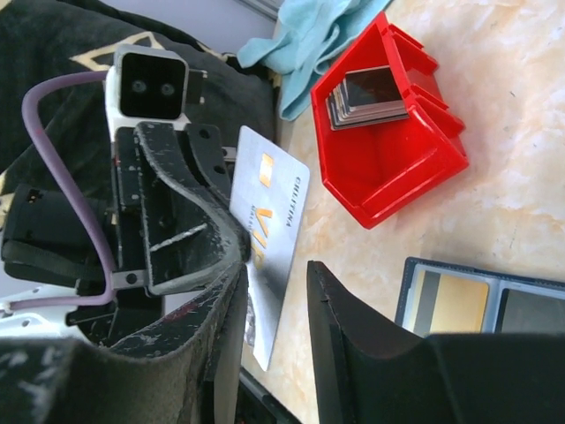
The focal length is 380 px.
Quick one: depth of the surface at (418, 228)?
36.6 cm, roughly.

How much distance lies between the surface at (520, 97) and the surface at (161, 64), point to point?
Around 28.2 cm.

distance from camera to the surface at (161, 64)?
The camera is 24.1 cm from the surface at (161, 64).

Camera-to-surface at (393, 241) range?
I'd say 38.8 cm.

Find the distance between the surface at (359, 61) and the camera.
The depth is 41.4 cm.

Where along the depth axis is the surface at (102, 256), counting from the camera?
26.3 cm, roughly.

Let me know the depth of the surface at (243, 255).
I'd say 15.4 cm.

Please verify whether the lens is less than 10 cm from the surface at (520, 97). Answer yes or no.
no

